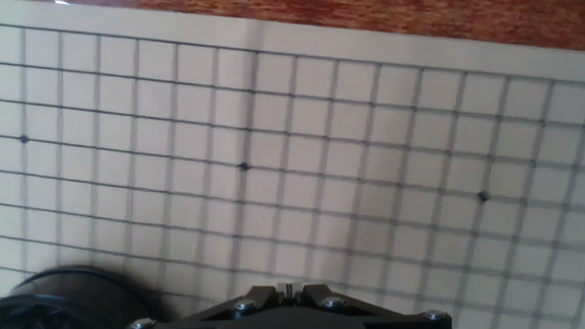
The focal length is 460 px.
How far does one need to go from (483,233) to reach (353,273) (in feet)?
0.27

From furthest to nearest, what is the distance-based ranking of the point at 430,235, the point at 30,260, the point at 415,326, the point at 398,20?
the point at 30,260
the point at 430,235
the point at 398,20
the point at 415,326

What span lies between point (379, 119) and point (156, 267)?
0.17 m

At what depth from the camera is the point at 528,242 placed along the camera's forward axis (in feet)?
0.89

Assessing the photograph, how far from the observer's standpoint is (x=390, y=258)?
0.921ft

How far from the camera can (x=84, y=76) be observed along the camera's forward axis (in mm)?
280

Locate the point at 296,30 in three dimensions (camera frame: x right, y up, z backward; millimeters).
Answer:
(2, 76, -262)

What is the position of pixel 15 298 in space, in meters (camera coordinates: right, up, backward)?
(-0.153, -0.074, -0.256)

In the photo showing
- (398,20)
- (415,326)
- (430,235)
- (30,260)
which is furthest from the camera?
(30,260)

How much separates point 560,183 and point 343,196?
0.403 ft

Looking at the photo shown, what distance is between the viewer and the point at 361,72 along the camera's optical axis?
26.2 cm

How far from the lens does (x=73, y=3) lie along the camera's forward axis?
0.893ft

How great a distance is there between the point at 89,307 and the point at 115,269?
5.1 cm

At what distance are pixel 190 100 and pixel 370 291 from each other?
6.36 inches

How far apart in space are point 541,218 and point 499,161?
4.2cm

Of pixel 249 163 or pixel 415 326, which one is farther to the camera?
pixel 249 163

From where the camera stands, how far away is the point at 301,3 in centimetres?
25.9

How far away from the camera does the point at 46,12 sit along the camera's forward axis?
275mm

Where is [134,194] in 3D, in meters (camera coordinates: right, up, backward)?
(-0.100, -0.019, -0.291)

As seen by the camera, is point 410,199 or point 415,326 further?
point 410,199

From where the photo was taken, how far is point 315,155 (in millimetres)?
274

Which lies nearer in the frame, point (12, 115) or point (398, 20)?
point (398, 20)

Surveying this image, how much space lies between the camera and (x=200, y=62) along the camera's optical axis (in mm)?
271
